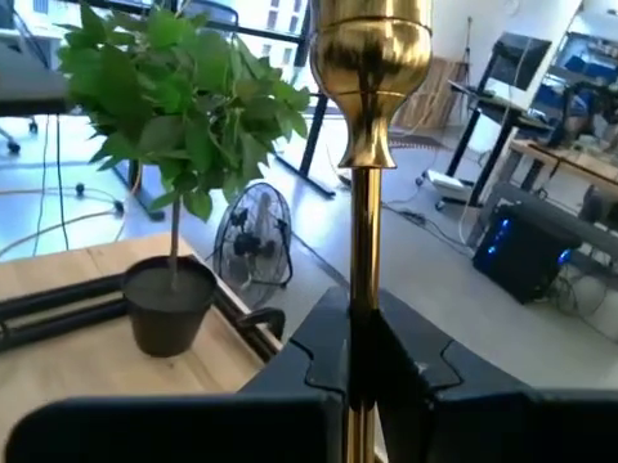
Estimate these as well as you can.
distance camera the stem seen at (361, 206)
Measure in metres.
0.087 m.

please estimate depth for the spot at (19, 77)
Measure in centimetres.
95.2 cm.

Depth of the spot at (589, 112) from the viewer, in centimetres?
275.5 cm.

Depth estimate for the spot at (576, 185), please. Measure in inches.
117.3 in.

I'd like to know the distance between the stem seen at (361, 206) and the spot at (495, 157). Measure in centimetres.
361.0 cm.

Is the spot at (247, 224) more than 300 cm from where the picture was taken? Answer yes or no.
No.

